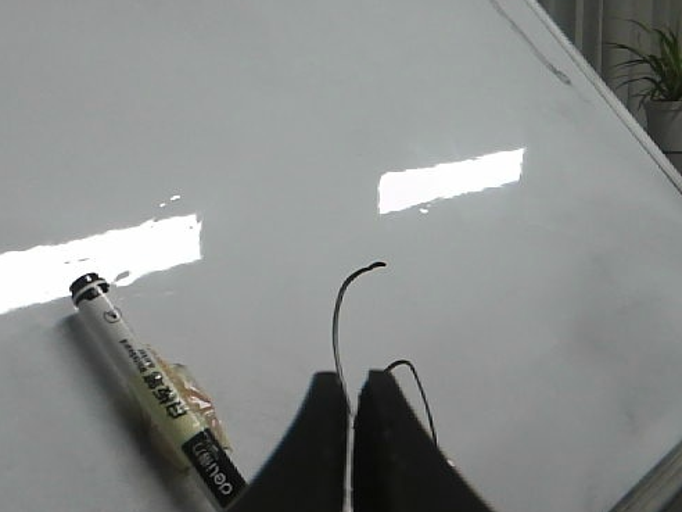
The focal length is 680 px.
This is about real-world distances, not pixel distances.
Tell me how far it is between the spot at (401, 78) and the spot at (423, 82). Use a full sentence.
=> A string stretched from the spot at (401, 78) to the spot at (423, 82) would measure 0.020 metres.
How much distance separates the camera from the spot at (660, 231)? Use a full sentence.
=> The camera sees the spot at (660, 231) at a depth of 0.555 metres.
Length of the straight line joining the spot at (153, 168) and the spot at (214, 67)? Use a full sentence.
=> As the crow flies, the spot at (153, 168) to the spot at (214, 67) is 0.094 metres.
